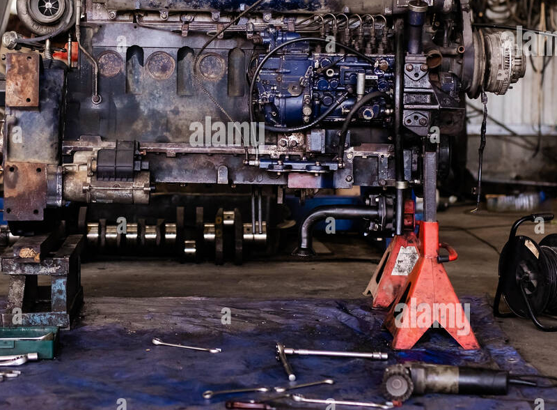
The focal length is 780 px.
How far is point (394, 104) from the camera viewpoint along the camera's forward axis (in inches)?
128

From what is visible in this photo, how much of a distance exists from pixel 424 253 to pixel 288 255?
2090 millimetres

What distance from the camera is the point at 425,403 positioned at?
2587mm

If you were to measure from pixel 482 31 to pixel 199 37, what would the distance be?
1258 millimetres

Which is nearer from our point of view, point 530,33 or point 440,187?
point 530,33

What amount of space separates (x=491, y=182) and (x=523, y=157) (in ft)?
1.95

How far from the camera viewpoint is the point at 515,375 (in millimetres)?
2835

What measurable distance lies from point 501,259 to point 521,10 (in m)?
5.05

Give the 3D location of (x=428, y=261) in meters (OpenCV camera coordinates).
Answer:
(0.59, 0.22, 3.14)

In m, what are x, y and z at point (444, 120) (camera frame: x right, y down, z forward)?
(0.73, -0.37, 3.50)

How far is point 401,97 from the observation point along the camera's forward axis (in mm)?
3232

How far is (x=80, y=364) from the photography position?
9.35ft

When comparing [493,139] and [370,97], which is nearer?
[370,97]

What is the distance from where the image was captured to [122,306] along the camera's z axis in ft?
11.8

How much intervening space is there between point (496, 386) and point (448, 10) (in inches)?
61.4

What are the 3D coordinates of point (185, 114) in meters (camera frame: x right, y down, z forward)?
(-0.42, -0.41, 3.50)

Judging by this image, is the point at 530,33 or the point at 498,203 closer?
the point at 530,33

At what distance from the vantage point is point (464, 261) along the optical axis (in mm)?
4992

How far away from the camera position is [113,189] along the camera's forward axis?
3284 mm

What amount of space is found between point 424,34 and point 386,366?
1423mm

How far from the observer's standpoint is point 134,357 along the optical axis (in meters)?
2.95
